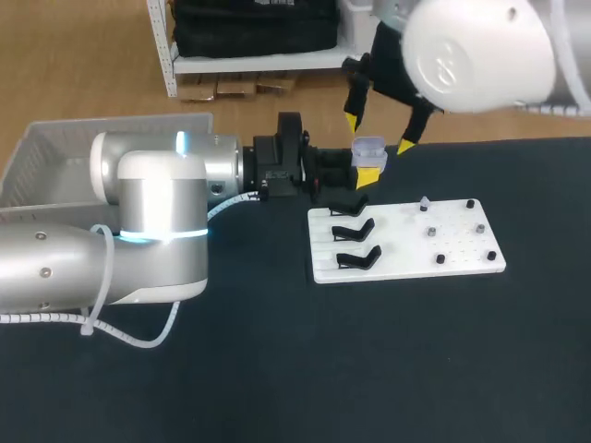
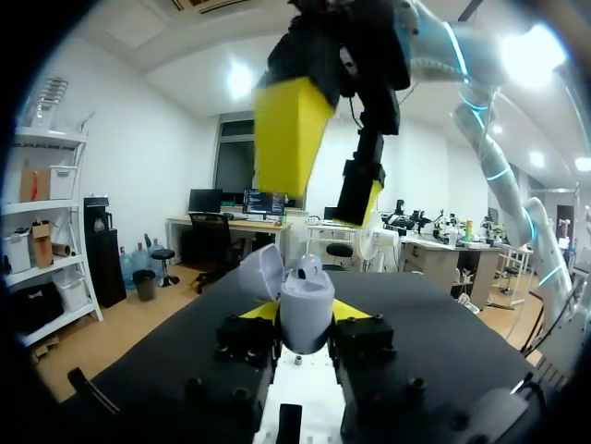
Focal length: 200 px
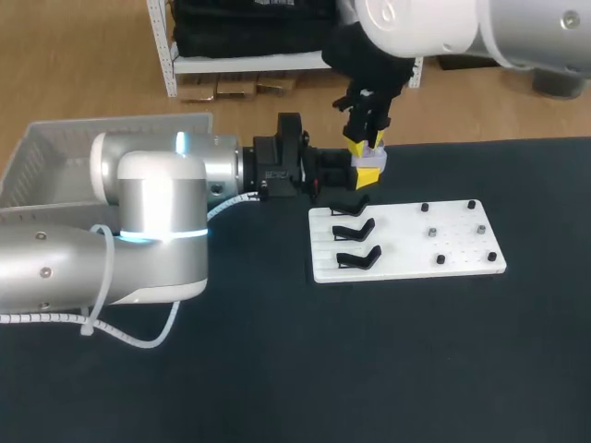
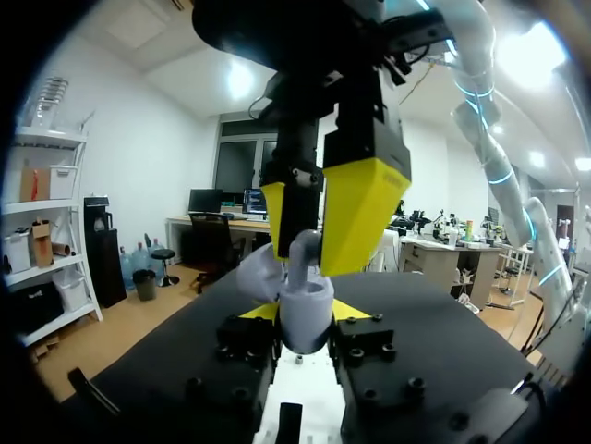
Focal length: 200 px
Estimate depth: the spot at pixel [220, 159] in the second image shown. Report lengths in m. 3.12 m
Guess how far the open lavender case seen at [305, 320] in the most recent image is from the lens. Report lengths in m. 0.07 m
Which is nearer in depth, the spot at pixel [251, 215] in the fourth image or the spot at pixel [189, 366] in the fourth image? the spot at pixel [189, 366] in the fourth image
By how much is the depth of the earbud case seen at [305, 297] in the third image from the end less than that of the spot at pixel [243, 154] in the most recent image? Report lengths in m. 2.99 m
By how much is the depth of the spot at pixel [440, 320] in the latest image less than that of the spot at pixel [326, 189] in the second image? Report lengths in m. 2.54 m
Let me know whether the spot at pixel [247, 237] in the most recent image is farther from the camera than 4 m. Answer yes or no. no
